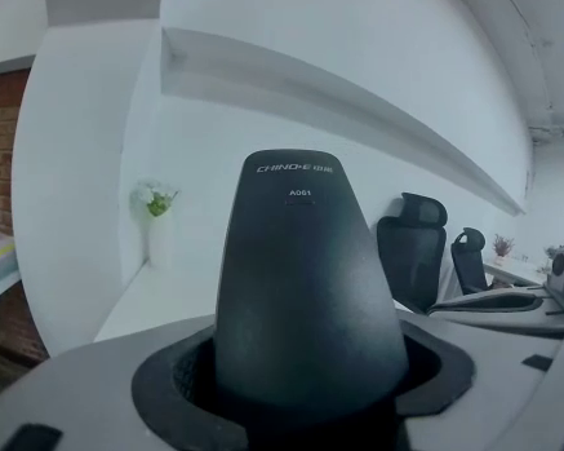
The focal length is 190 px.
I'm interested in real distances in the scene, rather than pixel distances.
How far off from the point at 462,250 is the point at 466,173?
2.337 ft

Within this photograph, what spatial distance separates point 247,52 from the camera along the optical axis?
478mm

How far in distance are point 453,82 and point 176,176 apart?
155.2 cm

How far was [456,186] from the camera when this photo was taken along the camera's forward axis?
1.148 metres

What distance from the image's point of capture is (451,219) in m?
1.192

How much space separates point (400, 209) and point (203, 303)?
40.87 inches

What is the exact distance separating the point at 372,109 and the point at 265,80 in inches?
18.73

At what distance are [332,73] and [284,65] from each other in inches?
6.37

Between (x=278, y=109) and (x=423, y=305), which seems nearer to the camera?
(x=278, y=109)

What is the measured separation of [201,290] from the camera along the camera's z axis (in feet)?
1.757

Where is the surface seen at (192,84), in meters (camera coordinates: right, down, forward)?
(-0.317, -0.472, 0.553)

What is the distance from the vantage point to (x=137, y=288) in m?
0.465

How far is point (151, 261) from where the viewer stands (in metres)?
0.572

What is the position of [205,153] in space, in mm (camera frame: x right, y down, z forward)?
(-263, -242, 625)

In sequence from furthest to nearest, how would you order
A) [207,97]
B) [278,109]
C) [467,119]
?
1. [467,119]
2. [278,109]
3. [207,97]

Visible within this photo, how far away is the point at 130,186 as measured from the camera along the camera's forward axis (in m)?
0.467

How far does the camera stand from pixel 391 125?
82.9 cm

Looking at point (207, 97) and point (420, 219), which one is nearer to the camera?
point (207, 97)

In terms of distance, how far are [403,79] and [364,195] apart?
0.568 metres

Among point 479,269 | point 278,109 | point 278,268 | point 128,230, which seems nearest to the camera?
point 278,268

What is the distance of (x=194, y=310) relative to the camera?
443 millimetres

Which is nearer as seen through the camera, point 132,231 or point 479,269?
point 132,231

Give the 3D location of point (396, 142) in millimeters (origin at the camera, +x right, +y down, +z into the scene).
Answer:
(603, -439, 870)
